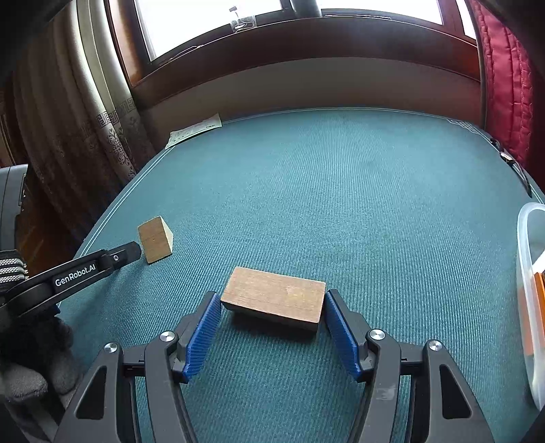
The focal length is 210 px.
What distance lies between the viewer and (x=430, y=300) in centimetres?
10.5

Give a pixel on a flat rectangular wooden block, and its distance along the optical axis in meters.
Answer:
(273, 291), 0.119 meters

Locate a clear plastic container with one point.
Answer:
[525, 273]

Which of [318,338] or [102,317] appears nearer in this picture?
[318,338]

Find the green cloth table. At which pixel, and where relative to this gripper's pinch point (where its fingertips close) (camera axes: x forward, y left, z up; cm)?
[341, 187], offset (6.5, -6.5, 8.8)

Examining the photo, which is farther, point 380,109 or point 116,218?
point 380,109

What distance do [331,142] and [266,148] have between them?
0.311 ft

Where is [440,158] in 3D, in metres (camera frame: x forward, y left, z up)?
(0.199, -0.223, 0.108)

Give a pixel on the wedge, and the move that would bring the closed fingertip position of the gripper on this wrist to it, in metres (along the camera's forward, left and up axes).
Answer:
(156, 244), offset (0.053, 0.116, 0.032)

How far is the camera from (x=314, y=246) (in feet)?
0.512

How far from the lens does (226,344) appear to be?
0.119m

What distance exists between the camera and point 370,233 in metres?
0.152

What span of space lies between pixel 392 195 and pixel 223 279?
0.550ft

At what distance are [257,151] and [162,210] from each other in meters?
0.155

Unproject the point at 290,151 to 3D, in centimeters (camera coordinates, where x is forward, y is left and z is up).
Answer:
(26.6, -2.3, 12.0)

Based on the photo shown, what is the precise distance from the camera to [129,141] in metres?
0.547

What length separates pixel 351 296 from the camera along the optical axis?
0.406 ft

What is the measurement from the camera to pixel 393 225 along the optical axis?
151 millimetres

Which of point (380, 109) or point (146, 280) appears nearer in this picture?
point (146, 280)

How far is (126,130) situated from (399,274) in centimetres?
81.6

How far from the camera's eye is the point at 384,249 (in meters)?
0.139
